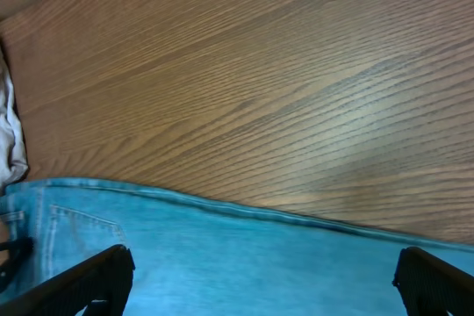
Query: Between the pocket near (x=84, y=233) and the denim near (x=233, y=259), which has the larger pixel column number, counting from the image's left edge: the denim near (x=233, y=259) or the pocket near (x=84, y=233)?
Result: The denim.
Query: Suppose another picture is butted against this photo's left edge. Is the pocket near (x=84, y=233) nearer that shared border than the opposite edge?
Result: Yes.
